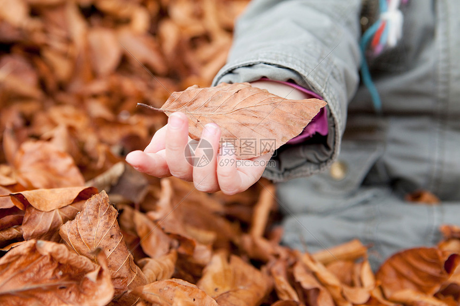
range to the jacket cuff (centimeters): 22.3
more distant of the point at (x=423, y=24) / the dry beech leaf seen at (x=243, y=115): point at (x=423, y=24)
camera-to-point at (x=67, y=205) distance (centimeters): 18.5
